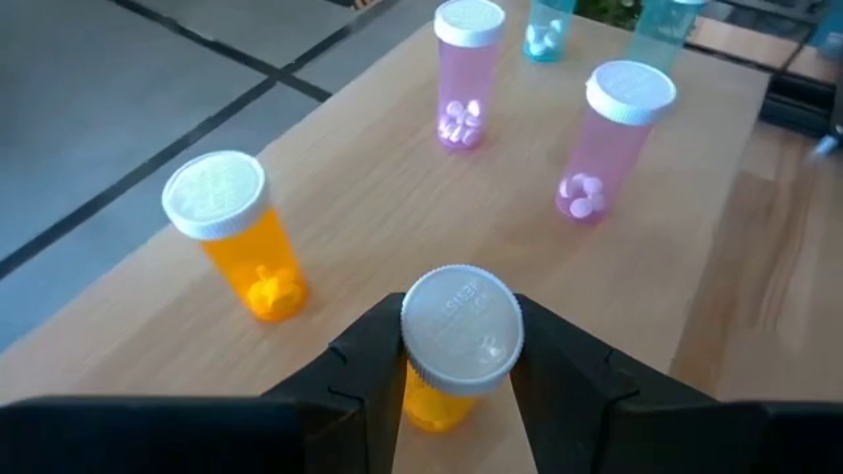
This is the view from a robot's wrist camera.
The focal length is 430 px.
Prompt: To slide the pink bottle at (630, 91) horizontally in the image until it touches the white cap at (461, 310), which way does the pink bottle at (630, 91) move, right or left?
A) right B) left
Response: B

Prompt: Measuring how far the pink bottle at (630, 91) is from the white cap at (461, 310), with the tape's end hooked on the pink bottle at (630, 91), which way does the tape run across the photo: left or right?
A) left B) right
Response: A

